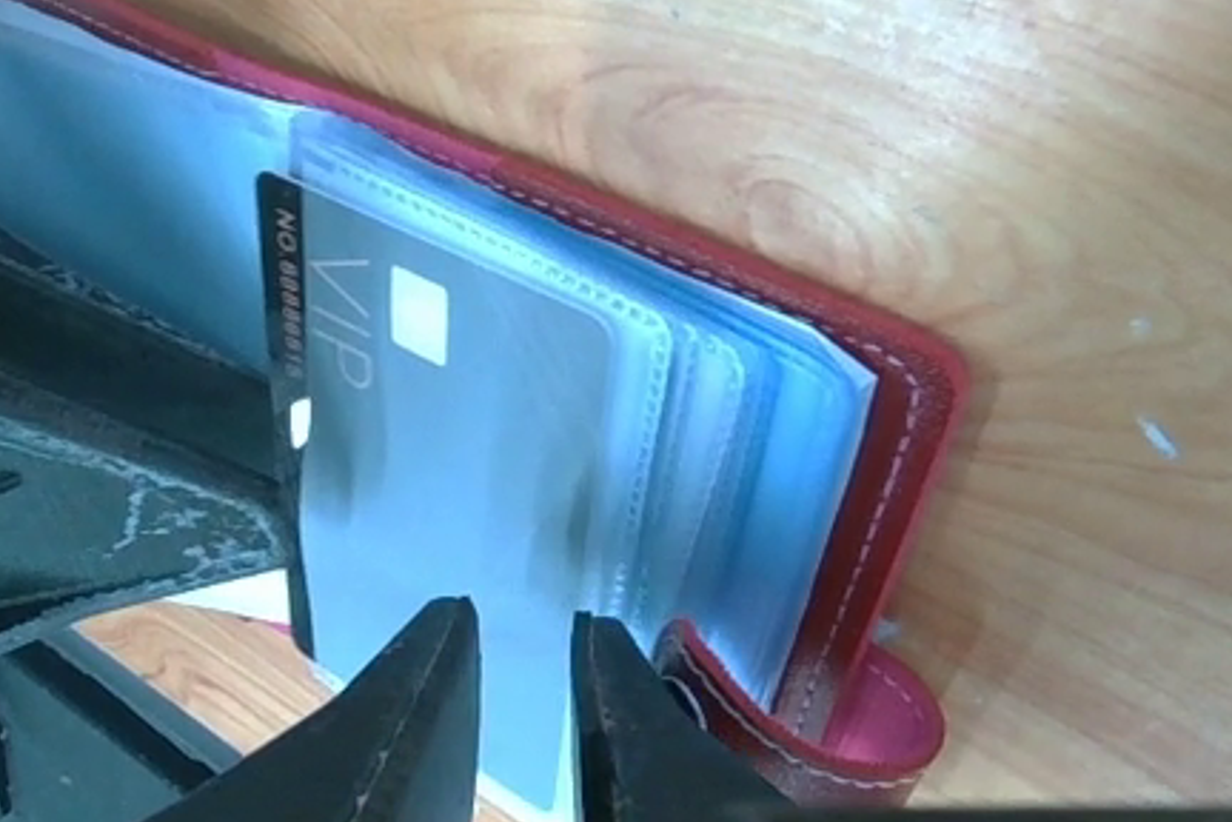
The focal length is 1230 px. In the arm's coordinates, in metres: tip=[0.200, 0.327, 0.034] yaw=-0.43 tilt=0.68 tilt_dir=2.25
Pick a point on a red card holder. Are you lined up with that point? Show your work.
Red card holder: pixel (845, 743)
Where the gripper would land if it went straight down: (536, 615)
Gap right in the picture ~ 0.039 m
Gap up in the picture ~ -0.004 m
Picture right, in the arm's axes = (cos(yaw), sin(yaw)) = (cos(-0.43), sin(-0.43)) = (0.909, -0.417)
Picture up, in the arm's axes = (-sin(yaw), cos(yaw)) = (0.417, 0.909)
Move = gap right * picture right + gap up * picture up = 0.039 * (0.909, -0.417) + (-0.004) * (0.417, 0.909) = (0.034, -0.020) m
Target = tip + move = (0.200, 0.327) + (0.034, -0.020) = (0.234, 0.307) m
Distance to move = sqrt(0.034**2 + (-0.020)**2) = 0.039 m
Lined up (within 0.02 m)? 0.039 >= 0.02, so no
